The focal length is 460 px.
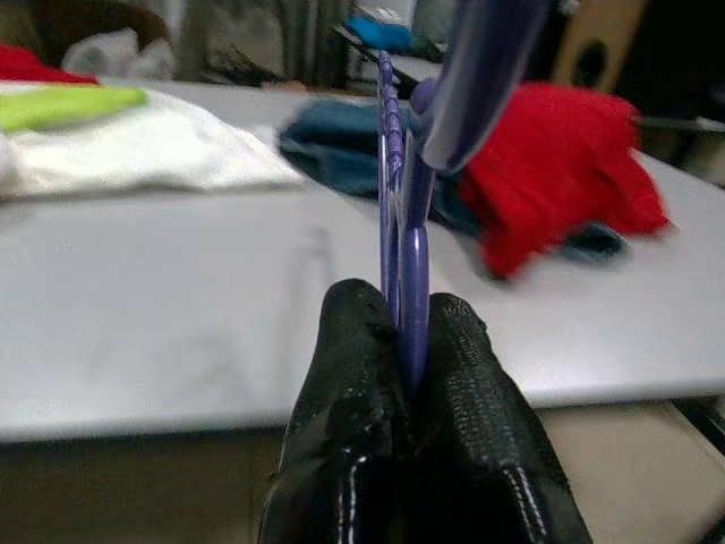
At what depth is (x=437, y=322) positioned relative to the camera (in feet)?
0.242

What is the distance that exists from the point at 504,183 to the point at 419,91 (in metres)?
0.302

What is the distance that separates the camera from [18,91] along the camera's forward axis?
0.413 metres

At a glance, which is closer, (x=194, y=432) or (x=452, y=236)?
(x=194, y=432)

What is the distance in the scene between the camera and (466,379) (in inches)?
2.46

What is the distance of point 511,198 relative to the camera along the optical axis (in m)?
0.329

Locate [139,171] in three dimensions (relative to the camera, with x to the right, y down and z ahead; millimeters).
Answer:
(-181, -81, 374)

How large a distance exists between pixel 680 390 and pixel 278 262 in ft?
0.833

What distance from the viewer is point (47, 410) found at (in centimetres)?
19.4

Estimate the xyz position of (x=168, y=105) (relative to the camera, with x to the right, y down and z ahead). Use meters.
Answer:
(-0.206, -0.176, 0.487)

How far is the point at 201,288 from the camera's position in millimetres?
280

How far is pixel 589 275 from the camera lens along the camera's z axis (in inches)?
13.87

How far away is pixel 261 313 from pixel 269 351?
0.033 m

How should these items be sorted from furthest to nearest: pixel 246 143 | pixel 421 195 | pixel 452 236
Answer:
1. pixel 246 143
2. pixel 452 236
3. pixel 421 195

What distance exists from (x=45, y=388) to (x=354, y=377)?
0.664ft

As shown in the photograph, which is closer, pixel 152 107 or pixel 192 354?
pixel 192 354

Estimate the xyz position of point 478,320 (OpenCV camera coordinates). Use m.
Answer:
(0.020, 0.008, 0.078)

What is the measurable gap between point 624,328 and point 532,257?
73mm

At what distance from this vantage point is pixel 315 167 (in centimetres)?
46.8

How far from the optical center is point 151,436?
0.193 meters

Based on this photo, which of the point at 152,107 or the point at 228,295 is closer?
the point at 228,295

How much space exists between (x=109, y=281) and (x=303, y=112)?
31.0cm

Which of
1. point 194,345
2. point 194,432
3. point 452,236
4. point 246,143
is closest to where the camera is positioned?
point 194,432
